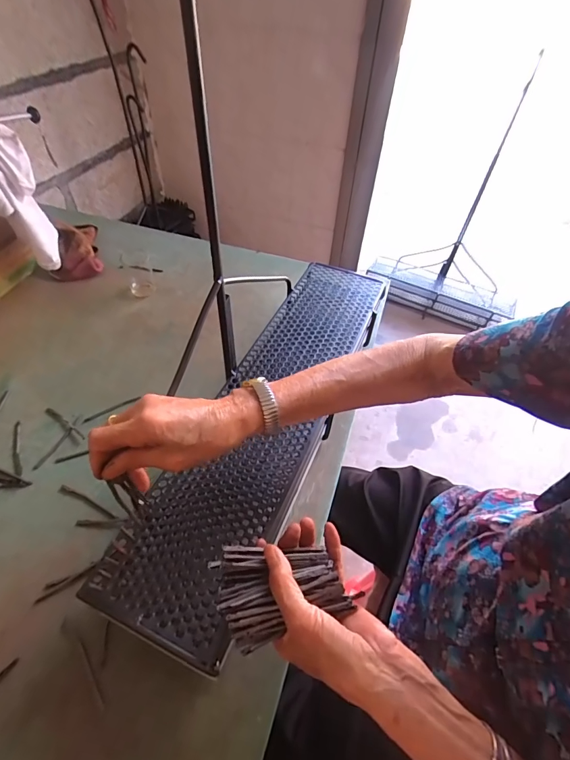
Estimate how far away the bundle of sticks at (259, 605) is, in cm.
32.5
